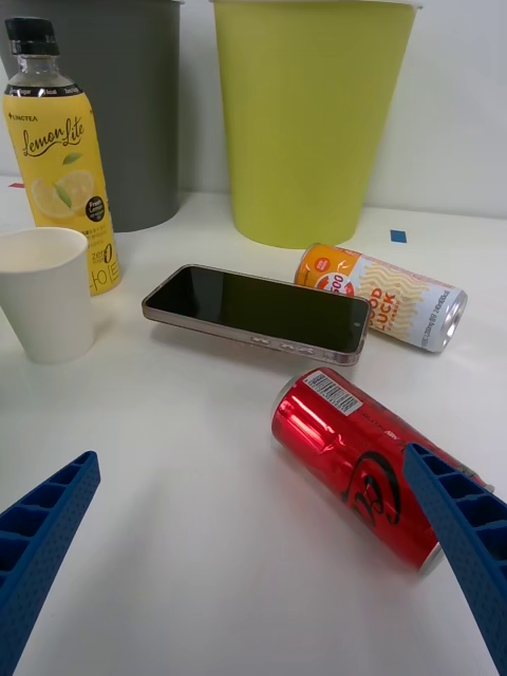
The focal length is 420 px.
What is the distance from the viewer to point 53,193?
324mm

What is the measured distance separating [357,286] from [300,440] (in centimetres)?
16.2

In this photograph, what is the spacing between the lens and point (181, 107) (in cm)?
56.9

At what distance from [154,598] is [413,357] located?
0.800 feet

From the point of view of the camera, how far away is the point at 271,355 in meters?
0.324

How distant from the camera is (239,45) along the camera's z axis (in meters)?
0.371

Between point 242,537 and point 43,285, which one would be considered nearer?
point 242,537

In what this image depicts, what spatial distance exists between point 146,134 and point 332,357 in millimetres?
345

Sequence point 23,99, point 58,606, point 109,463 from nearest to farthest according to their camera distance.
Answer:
point 58,606
point 109,463
point 23,99

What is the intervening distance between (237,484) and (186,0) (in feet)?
1.867

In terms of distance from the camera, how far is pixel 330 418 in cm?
20.8

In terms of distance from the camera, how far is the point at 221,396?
286 millimetres

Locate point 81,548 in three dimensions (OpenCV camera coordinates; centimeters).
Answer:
(-8.3, 10.3, 20.0)

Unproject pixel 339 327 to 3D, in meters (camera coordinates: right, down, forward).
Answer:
(0.060, -0.008, 0.287)

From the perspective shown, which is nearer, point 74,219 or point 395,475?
point 395,475

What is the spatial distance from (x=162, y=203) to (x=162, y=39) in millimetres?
170

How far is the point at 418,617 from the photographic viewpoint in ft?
0.591

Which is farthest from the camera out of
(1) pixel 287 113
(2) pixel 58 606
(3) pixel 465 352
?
(1) pixel 287 113

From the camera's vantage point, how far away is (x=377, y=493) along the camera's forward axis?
184 millimetres

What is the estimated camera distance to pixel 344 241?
502 millimetres

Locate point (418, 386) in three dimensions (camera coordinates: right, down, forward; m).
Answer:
(0.121, 0.034, 0.300)

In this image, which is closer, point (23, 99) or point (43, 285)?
point (43, 285)

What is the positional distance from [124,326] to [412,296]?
232 millimetres
